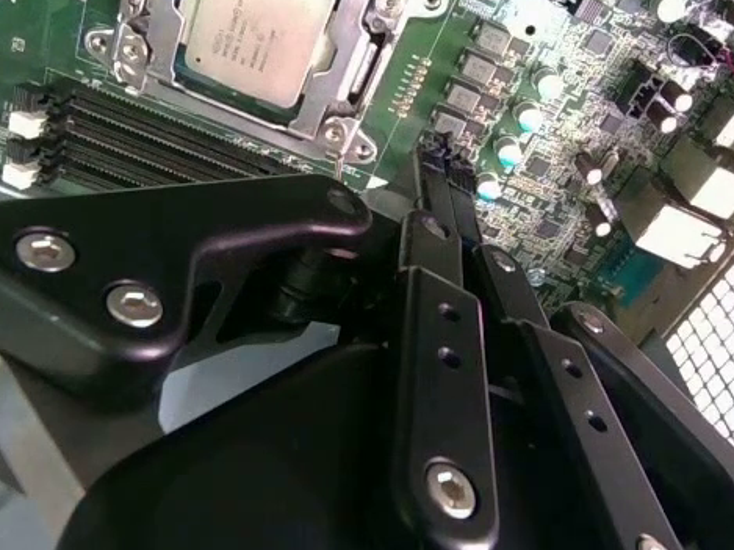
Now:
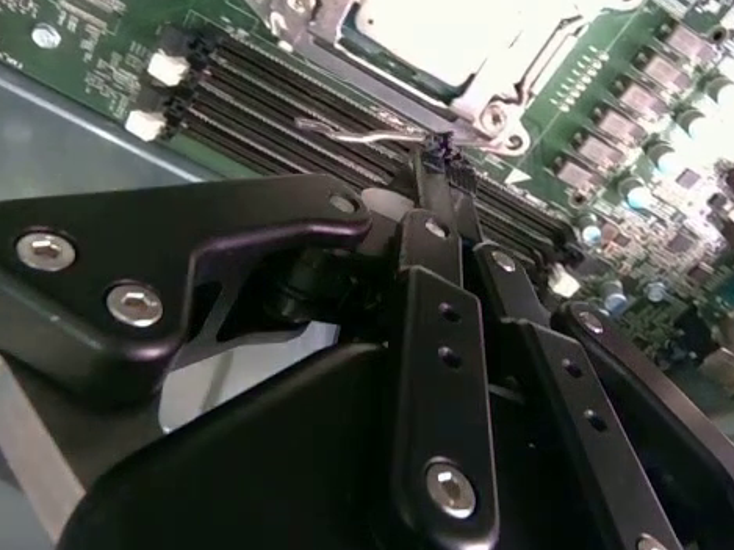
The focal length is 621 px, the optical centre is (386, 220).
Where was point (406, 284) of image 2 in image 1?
on the gripper
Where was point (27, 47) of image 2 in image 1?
out of view
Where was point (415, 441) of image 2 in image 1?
on the gripper
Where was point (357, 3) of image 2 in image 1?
[183, 45]
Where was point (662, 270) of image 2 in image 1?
[539, 256]
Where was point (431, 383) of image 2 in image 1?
on the gripper
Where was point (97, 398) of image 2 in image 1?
on the gripper
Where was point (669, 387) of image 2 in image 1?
on the gripper
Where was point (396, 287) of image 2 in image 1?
on the gripper
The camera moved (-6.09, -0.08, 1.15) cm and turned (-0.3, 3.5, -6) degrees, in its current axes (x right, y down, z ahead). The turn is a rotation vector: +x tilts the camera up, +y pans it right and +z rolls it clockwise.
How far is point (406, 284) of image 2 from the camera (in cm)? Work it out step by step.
Match in image 1: it moves with the camera, so can't triangulate
Depth ≈ 9.7 cm
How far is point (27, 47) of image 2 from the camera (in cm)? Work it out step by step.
Match in image 1: out of view, so can't triangulate
Depth ≈ 19.6 cm
